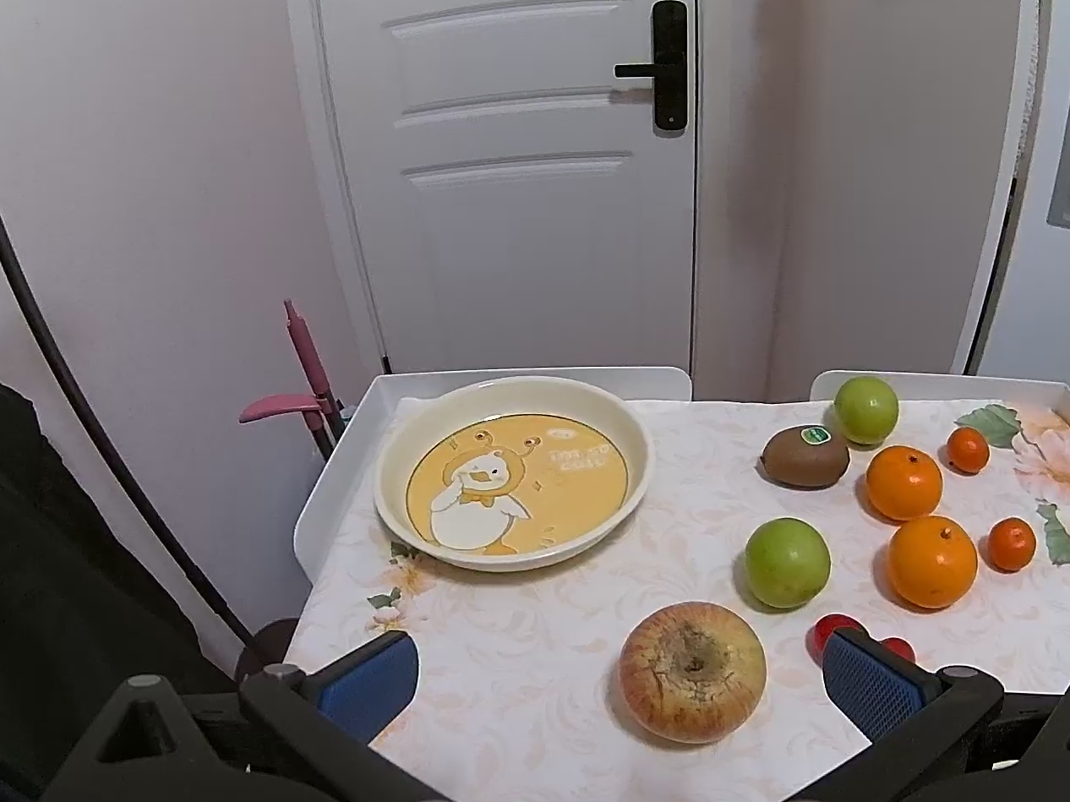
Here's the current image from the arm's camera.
the kiwi at x=799, y=454 breadth (m) = 0.045
the cream plate at x=499, y=481 z distance from camera (m) = 0.463
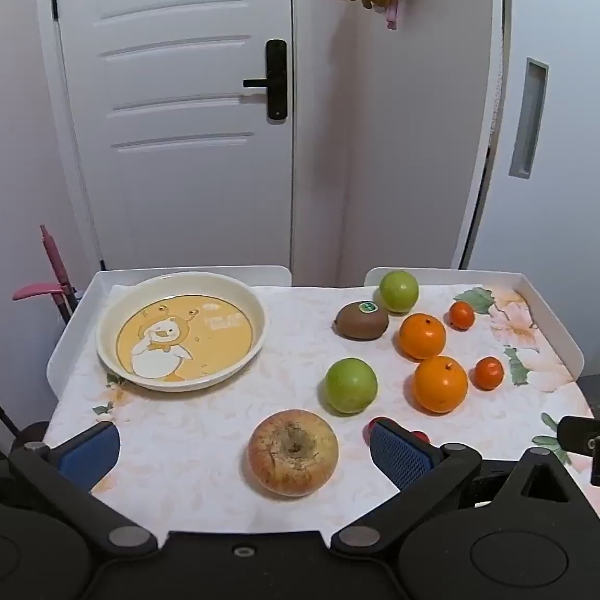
the kiwi at x=358, y=319 z distance from camera (m) = 0.445
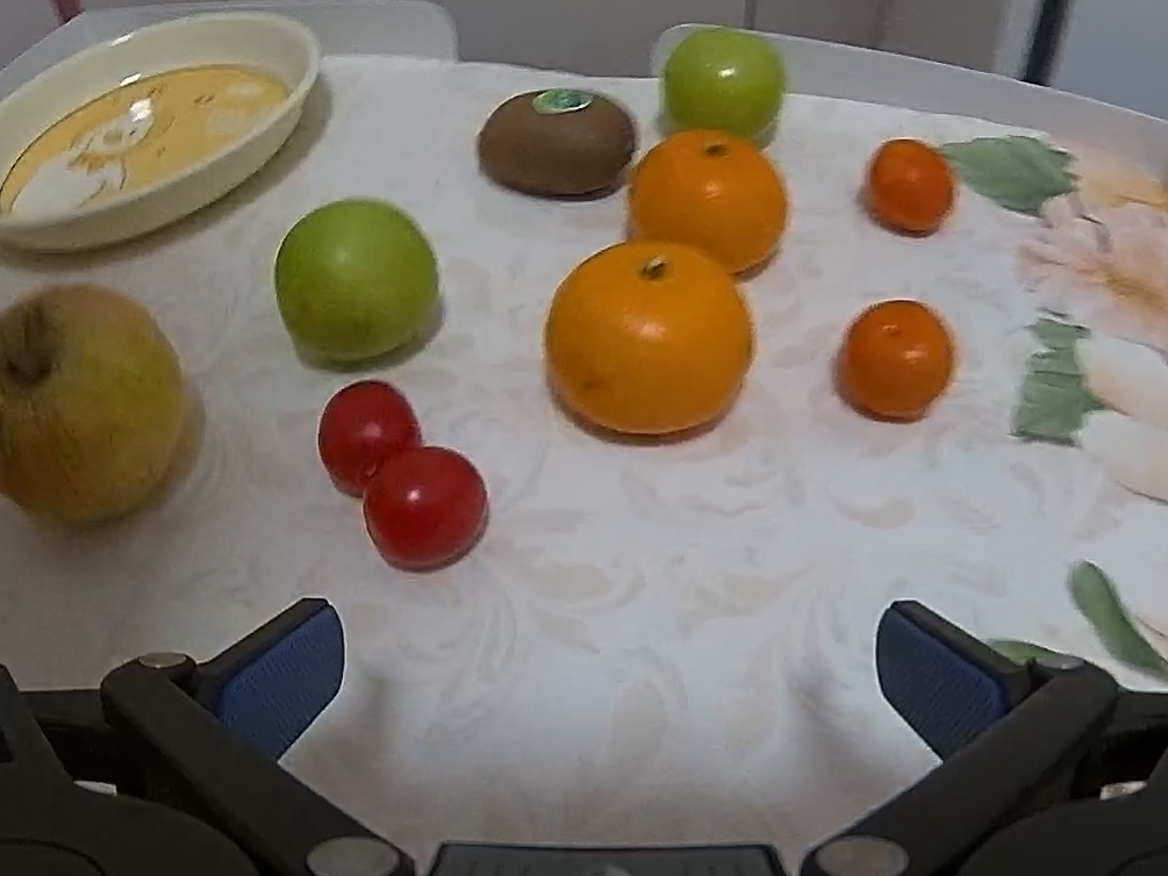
the green fruit at x=357, y=274 z distance from camera (m) = 0.257
